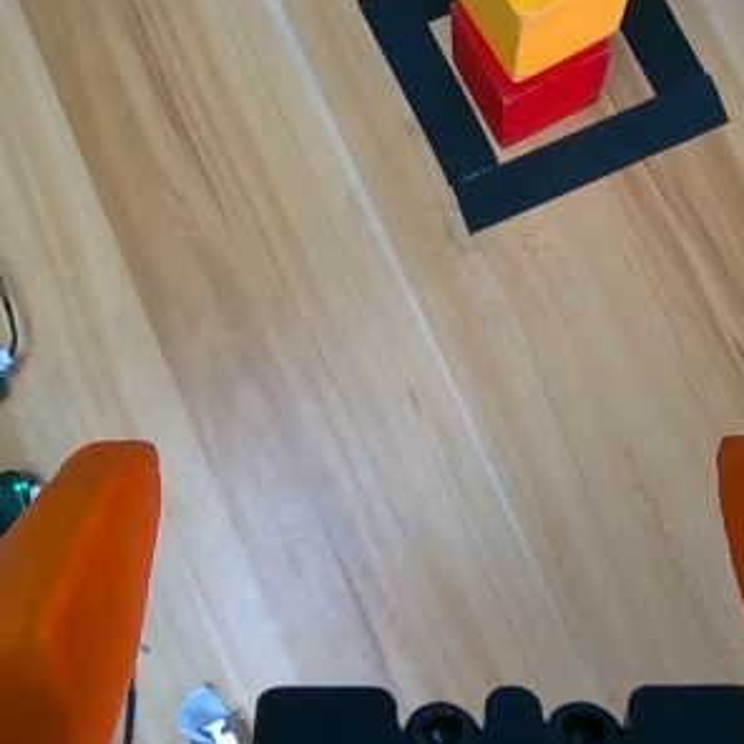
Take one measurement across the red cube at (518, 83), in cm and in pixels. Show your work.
Physical size ≈ 5.0 cm
Edges: (458, 69), (595, 102)
Apparent size = √((595 - 458)² + (102 - 69)²) = 141 px
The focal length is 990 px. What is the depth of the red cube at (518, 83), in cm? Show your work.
Depth = focal length × physical size / apparent size = 990 × 5.0 / 141 = 35.1 cm
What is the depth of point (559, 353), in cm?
34.9
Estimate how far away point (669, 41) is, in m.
0.360
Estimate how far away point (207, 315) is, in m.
0.359
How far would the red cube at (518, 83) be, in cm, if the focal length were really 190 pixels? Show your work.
Depth = focal length × physical size / apparent size = 190 × 5.0 / 141 = 6.7 cm
